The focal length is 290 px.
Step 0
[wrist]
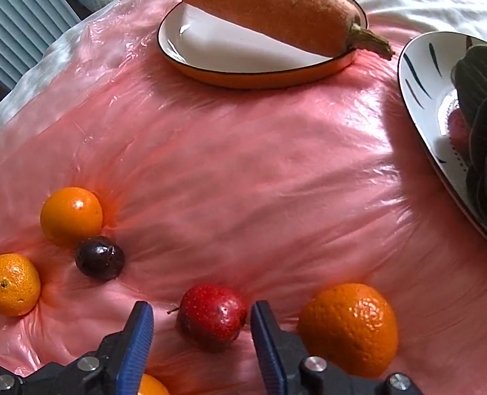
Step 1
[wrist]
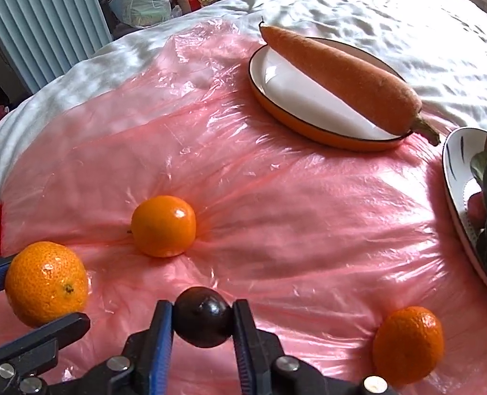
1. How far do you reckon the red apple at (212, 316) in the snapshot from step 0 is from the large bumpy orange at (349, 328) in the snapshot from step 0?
5.4 cm.
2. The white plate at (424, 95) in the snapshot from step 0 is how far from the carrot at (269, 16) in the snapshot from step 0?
11.5 cm.
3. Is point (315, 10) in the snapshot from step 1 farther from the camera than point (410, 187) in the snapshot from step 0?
Yes.
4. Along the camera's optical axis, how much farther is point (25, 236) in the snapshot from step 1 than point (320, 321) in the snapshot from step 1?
3.0 cm.
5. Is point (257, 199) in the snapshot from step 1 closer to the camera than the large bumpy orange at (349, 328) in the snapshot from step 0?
No.
